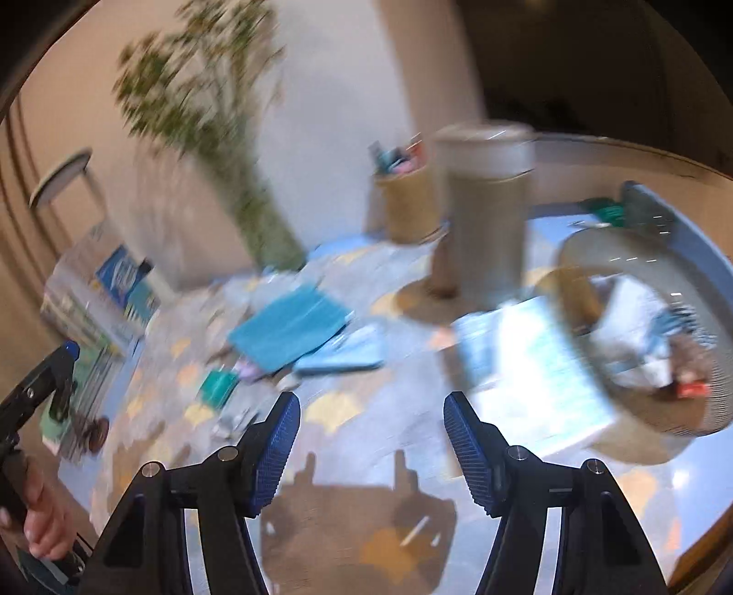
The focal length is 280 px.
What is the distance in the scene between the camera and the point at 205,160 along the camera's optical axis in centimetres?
33.2

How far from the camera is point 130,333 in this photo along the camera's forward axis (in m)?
0.50

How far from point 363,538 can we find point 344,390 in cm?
14.8

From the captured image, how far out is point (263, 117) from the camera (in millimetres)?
346

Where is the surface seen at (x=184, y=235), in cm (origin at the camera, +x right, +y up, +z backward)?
(-40.4, 19.4, -49.9)

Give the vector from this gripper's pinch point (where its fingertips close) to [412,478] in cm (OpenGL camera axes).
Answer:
(3.3, -8.7, -7.1)

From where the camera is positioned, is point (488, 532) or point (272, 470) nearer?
point (272, 470)

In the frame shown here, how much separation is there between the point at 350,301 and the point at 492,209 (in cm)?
23.3

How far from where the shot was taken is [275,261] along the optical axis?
47.8cm

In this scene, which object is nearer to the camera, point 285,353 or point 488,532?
point 488,532

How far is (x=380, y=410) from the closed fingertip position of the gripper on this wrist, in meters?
0.13

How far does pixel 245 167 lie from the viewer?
1.168ft

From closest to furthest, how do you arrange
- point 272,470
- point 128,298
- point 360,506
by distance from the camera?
1. point 272,470
2. point 360,506
3. point 128,298

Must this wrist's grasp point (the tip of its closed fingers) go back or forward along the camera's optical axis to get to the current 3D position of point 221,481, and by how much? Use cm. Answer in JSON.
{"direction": "back", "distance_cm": 6.7}

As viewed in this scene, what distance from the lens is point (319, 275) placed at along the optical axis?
433 millimetres

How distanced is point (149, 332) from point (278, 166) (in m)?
0.46

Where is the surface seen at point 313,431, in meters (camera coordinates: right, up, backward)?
(-0.054, -0.104, -0.256)

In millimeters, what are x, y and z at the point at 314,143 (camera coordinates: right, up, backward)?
(-90, 297, -388)

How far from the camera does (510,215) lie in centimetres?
17.4

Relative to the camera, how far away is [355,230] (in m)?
0.51

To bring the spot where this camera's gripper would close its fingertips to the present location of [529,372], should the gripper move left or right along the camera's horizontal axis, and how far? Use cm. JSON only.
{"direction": "right", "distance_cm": 10.8}

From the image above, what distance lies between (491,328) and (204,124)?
46.0cm

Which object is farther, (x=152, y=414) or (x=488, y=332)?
(x=152, y=414)

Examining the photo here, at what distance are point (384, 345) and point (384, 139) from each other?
1.085 ft

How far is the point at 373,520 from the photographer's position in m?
0.18

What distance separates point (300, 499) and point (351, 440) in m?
0.07

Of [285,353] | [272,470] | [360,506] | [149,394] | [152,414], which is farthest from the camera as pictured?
[149,394]
